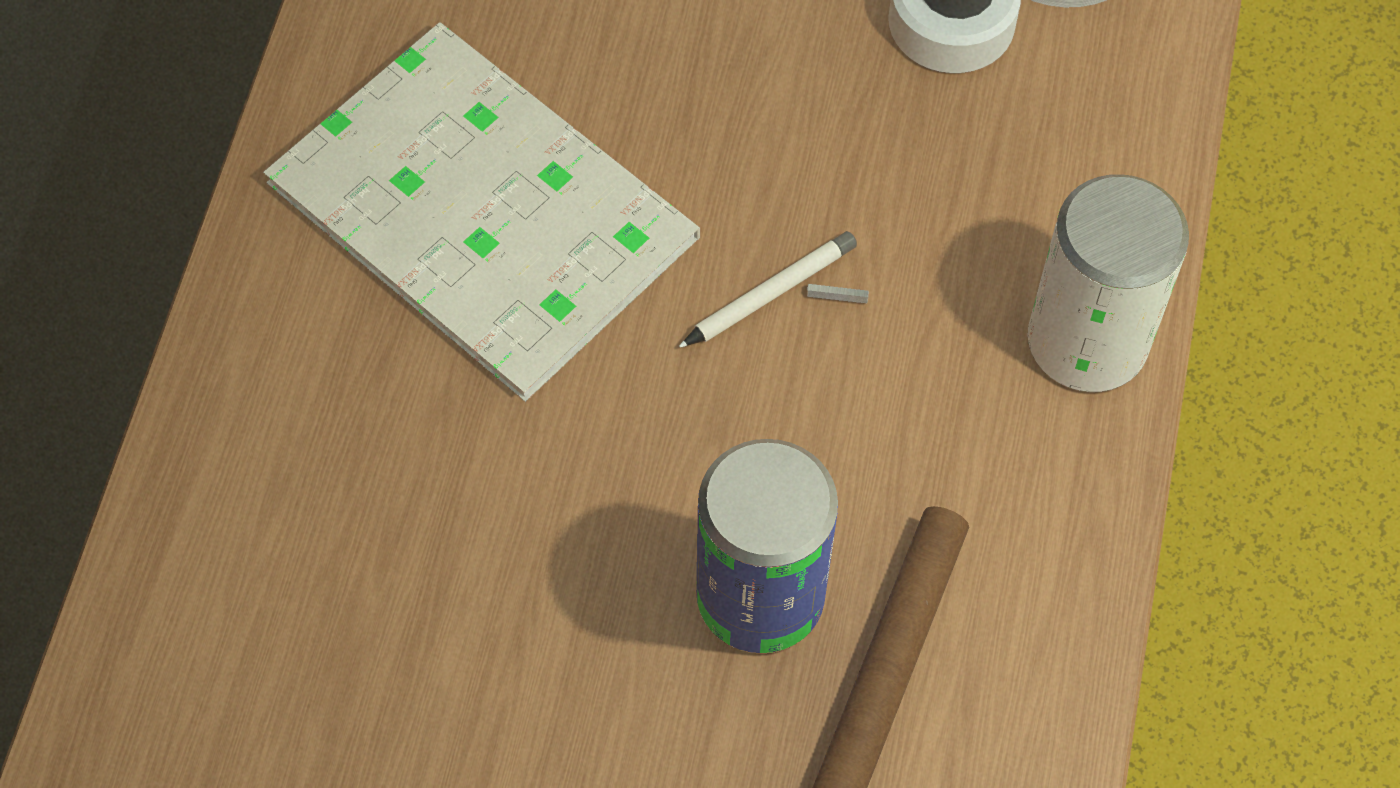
**Question:** From the camera, how far is the pen at x=771, y=289?
**Answer:** 1.32 metres

**Question:** Less than 1 metre between the lens and the point at x=1221, y=638? Yes or no?
**Answer:** no

**Question:** Tell me how much more distant the point at x=113, y=310 is than the book at x=482, y=209.
**Answer:** 0.42 metres

**Question:** Compute the depth of the can at x=1106, y=282 in camera coordinates.
**Answer:** 1.20 metres

**Question:** Of the point at x=331, y=164 and the point at x=1211, y=286, which has the smaller depth?
**Answer:** the point at x=331, y=164

